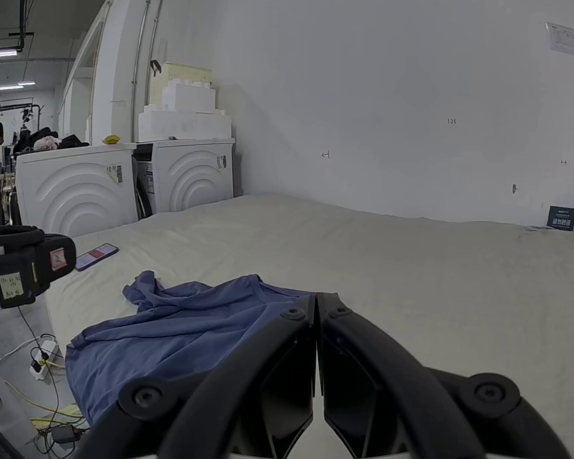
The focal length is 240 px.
Can you tell if pixel (x=433, y=307) is more than 7 in away from the camera? Reply YES or NO.
YES
Which is farther out, pixel (x=419, y=63) or pixel (x=362, y=207)?
pixel (x=362, y=207)
I'd like the distance from the camera to pixel (x=179, y=43). Roughly is fine.
63 in
Which of pixel (x=348, y=222) and pixel (x=153, y=369) is at the greater distance from the camera?
pixel (x=348, y=222)
